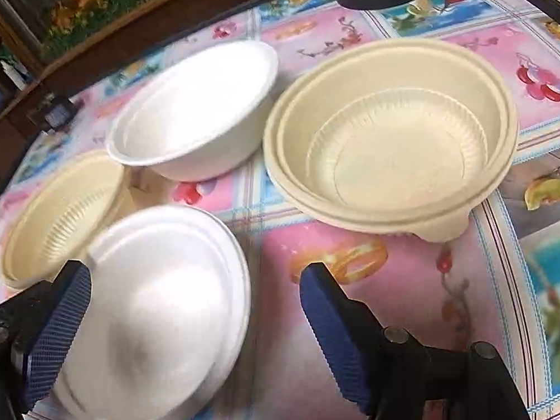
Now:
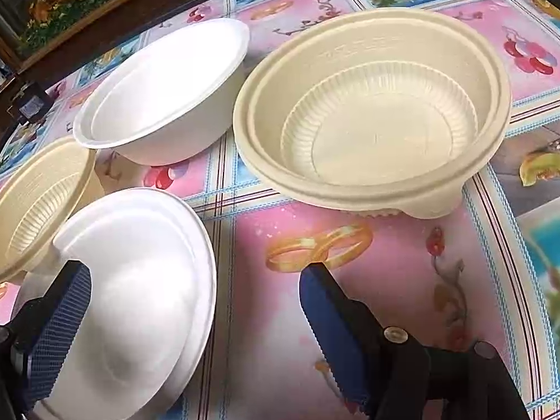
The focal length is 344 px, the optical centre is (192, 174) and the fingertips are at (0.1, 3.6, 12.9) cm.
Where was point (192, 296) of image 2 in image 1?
[225, 307]
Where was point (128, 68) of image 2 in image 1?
[158, 85]
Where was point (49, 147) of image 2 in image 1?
[79, 159]
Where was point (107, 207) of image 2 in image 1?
[141, 222]
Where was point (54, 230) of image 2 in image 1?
[88, 241]
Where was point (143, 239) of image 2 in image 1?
[175, 252]
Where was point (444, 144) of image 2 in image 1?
[457, 171]
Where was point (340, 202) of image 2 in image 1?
[359, 223]
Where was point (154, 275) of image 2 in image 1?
[185, 286]
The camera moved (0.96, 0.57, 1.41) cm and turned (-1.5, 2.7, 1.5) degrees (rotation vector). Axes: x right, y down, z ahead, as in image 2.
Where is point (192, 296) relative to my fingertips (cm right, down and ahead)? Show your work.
In image 1: (225, 307)
Lens distortion: too large to triangulate
Depth by eye ≈ 12.5 cm
Right of the camera ≈ 0.0 cm
Down from the camera ≈ 4.6 cm
Offset = (right, down, depth) - fingertips = (0.0, 4.6, 12.5) - (0.1, 3.6, 12.9) = (-0.1, 1.0, -0.4) cm
Between the fingers? yes
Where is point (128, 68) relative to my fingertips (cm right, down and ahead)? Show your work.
In image 1: (158, 85)
Lens distortion: too large to triangulate
Depth by eye ≈ 30.6 cm
Right of the camera ≈ -5.9 cm
Down from the camera ≈ -9.9 cm
Offset = (right, down, depth) - fingertips = (-5.9, -9.9, 30.6) - (0.1, 3.6, 12.9) = (-6.0, -13.5, 17.7) cm
Between the fingers? no
